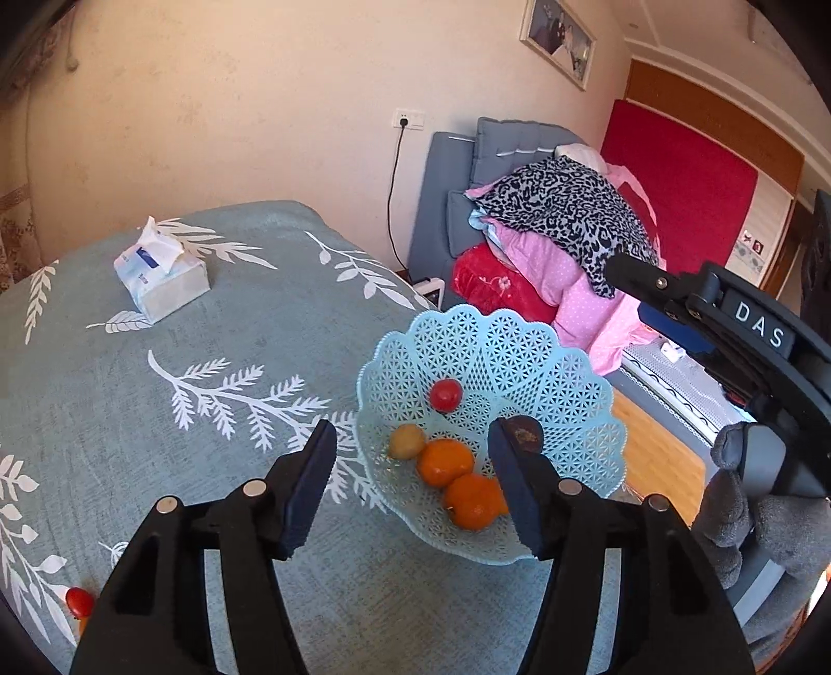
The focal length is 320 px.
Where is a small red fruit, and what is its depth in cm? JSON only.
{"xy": [445, 394], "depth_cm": 25.9}
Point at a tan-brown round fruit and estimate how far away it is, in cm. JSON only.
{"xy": [408, 439], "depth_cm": 22.0}
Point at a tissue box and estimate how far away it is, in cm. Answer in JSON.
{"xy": [165, 282], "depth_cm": 26.6}
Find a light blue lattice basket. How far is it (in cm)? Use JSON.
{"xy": [512, 366], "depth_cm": 29.8}
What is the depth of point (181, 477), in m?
0.178
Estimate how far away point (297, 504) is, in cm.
7.2
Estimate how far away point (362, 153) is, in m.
1.180
